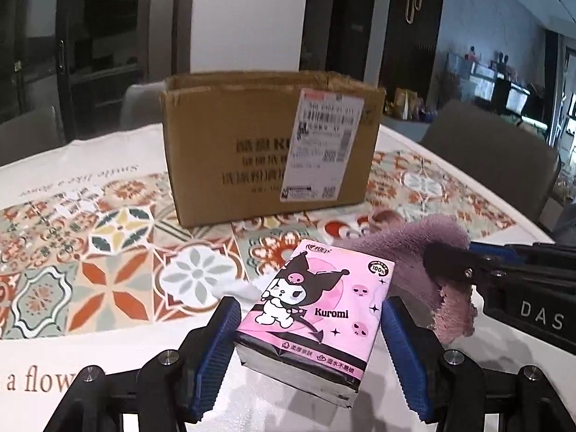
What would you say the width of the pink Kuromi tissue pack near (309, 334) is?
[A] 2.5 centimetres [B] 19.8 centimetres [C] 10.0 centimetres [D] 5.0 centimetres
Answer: [D] 5.0 centimetres
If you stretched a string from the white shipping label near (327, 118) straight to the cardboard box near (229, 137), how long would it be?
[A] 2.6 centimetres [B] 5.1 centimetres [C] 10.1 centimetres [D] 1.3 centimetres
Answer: [C] 10.1 centimetres
